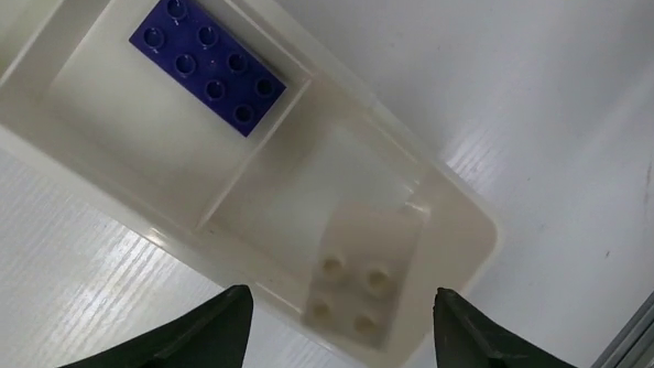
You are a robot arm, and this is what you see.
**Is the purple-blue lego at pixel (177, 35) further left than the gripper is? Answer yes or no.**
Yes.

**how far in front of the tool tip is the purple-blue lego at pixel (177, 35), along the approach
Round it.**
0.11 m.

